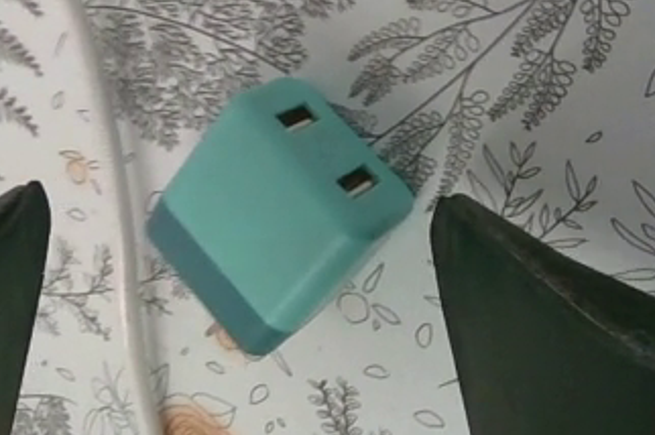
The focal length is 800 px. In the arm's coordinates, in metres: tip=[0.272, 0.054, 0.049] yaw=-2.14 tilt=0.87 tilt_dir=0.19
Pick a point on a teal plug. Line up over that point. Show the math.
Teal plug: at (281, 200)
Going straight down, the gripper lands at: (270, 194)
Offset right in the picture ≈ 0.003 m
Offset up in the picture ≈ -0.001 m
Picture right, in the arm's axes = (cos(yaw), sin(yaw)) = (cos(-2.14), sin(-2.14)) = (-0.539, -0.842)
Picture up, in the arm's axes = (-sin(yaw), cos(yaw)) = (0.842, -0.539)
Move = offset right · picture right + offset up · picture up = 0.003 · (-0.539, -0.842) + (-0.001) · (0.842, -0.539) = (-0.002, -0.002) m
New position = tip + move = (0.272, 0.054) + (-0.002, -0.002) = (0.270, 0.052) m
Distance to move = √((-0.002)² + (-0.002)²) = 0.003 m
Lined up before moving (within 0.02 m)? 0.003 < 0.02, so yes
